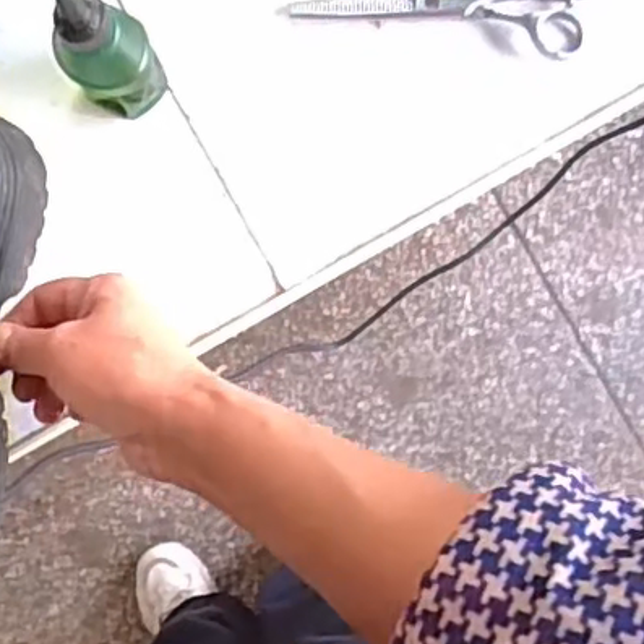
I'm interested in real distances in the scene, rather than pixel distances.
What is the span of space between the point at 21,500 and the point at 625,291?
0.840 meters

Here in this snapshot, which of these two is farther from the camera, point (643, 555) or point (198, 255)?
point (198, 255)

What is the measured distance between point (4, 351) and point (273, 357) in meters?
0.839

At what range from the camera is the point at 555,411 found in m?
1.256

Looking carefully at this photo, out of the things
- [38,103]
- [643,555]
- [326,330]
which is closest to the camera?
[643,555]

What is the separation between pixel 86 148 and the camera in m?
0.474

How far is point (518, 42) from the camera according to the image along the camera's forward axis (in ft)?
1.577

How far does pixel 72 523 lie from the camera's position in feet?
4.032

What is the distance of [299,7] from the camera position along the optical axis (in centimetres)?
48.0

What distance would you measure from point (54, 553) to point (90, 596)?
73 millimetres

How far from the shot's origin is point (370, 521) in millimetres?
316

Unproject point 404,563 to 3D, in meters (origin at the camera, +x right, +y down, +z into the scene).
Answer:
(0.026, 0.078, 0.307)

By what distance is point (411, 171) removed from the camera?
0.484m

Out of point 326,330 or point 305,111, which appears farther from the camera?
point 326,330

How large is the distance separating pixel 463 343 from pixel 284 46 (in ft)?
2.691

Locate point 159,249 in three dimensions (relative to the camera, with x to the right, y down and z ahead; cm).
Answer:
(-8.3, -3.7, 47.9)

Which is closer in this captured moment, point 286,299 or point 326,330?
point 286,299

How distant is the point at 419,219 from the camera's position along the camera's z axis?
0.483 m

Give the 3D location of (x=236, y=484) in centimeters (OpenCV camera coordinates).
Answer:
(-3.2, 6.0, 34.7)

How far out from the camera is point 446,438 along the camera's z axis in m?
1.246

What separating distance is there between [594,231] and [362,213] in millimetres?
867

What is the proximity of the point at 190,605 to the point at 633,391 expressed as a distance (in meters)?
0.633

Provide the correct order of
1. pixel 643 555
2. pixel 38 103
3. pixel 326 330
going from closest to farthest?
pixel 643 555, pixel 38 103, pixel 326 330
